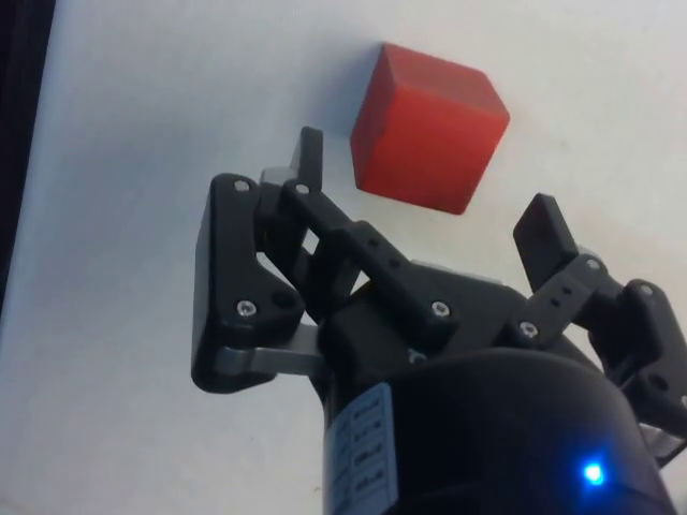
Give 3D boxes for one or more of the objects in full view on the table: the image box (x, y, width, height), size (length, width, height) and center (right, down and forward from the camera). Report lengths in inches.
red cube: [350, 44, 160, 170]; [1.9, 1.9, 2.2]; [1.3, -2.3, 11.2] in

